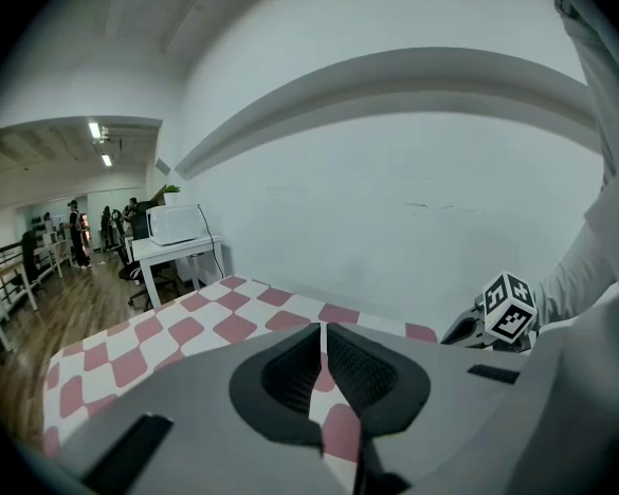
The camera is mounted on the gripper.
Pick the farther one: pixel <448, 185> or pixel <346, 177>.
Pixel <346, 177>.
Depth ordering question: pixel <326, 314> in front of pixel <440, 293> relative to the camera? (yes/no)
Yes.
What's the depth to pixel <359, 313>?
About 0.319 m.
What's the distance from my viewpoint to pixel <257, 322>?
About 0.307 m.
